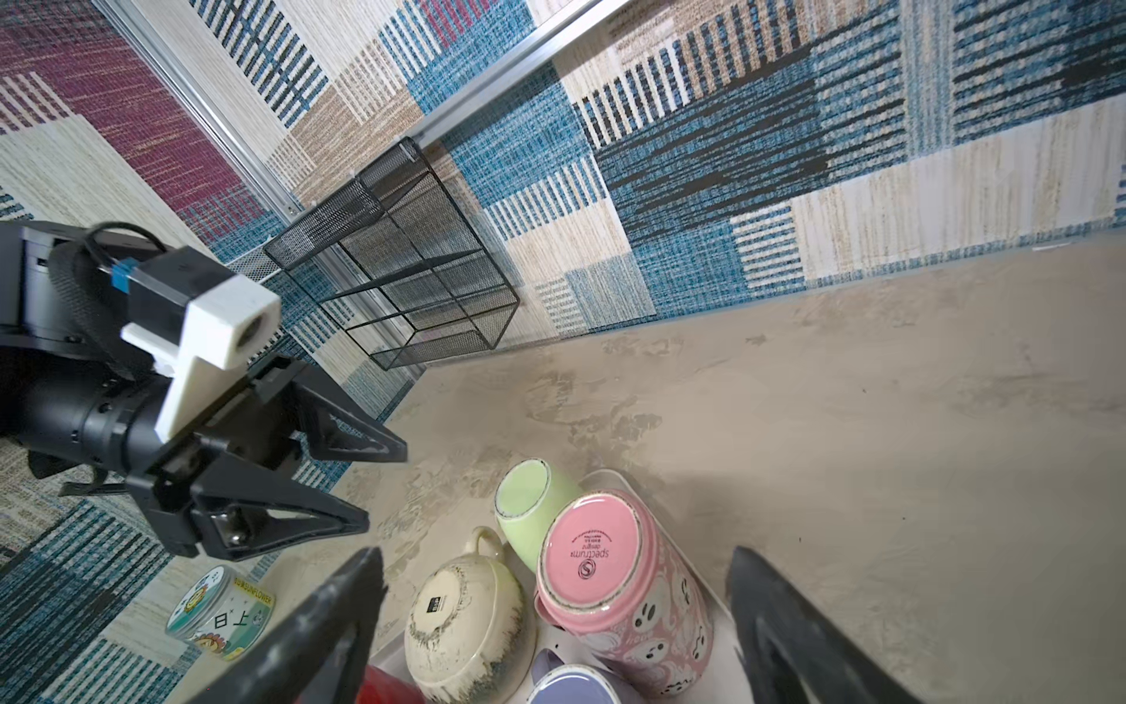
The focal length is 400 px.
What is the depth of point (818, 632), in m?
0.07
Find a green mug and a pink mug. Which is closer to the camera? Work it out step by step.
Green mug: at (537, 490), depth: about 33.2 cm
Pink mug: at (616, 585), depth: about 22.9 cm
Depths: 22.9 < 33.2
Closer to the camera: pink mug
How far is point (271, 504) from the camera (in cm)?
19.9
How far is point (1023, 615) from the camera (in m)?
0.23
